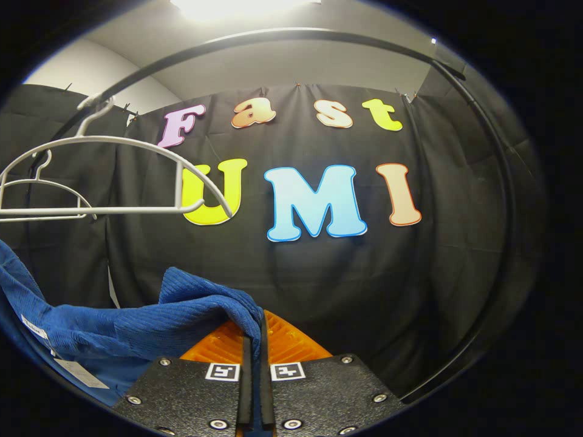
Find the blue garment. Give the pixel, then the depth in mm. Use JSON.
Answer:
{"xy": [156, 325], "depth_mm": 93}

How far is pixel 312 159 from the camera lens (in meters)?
0.75

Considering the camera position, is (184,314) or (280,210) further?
(280,210)

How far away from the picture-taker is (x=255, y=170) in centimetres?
75.3

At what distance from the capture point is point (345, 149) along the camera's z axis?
2.472 ft

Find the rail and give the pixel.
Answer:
(326,35)

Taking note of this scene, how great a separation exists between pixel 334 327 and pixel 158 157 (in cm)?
120.4

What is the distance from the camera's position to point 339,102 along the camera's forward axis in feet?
2.70

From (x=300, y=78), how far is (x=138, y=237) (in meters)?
2.58

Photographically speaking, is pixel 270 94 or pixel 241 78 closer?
pixel 270 94

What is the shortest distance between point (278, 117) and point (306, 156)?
29.8 cm

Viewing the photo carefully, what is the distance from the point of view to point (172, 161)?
799mm

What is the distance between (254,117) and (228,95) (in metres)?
0.31

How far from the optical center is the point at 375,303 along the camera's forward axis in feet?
2.04

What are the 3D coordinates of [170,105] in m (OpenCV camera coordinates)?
(-0.721, -0.845, 0.867)

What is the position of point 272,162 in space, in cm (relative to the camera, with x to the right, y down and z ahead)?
(-6.8, -25.5, 75.7)

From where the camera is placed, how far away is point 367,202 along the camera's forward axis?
69.5 cm

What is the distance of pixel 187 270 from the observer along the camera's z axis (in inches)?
25.44
